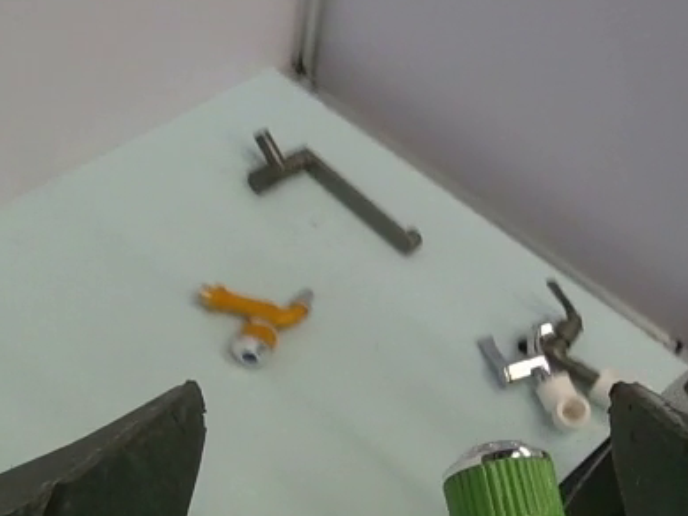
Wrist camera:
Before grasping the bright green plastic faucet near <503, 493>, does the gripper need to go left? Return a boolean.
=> false
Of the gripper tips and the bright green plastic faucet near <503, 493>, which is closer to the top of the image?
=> The gripper tips are closer to the top edge than the bright green plastic faucet near <503, 493>.
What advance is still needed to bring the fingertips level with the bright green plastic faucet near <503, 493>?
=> 1.4 centimetres more.
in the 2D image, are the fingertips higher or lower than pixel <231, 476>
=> In the 2D image, the fingertips appear higher than pixel <231, 476>.
